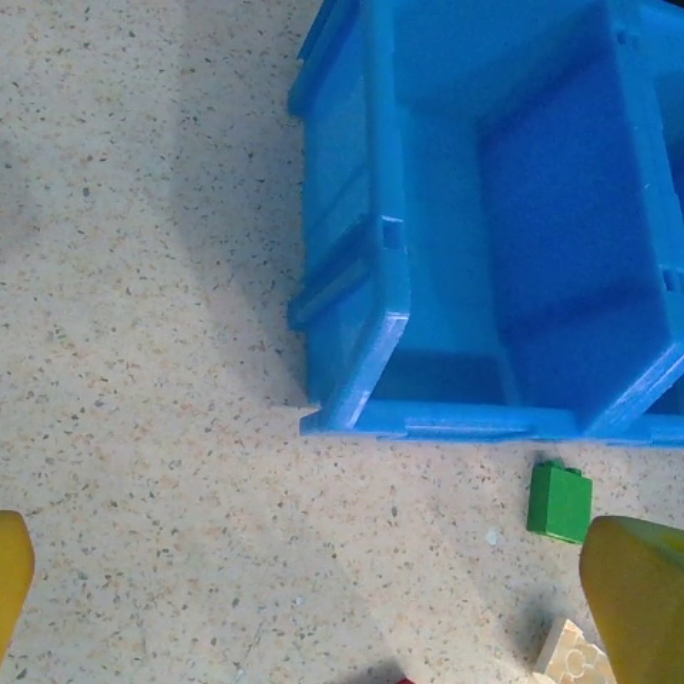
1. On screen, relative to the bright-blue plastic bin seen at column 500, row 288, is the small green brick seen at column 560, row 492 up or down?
down
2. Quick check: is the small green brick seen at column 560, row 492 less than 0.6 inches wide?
no
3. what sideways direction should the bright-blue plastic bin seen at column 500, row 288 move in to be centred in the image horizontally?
left
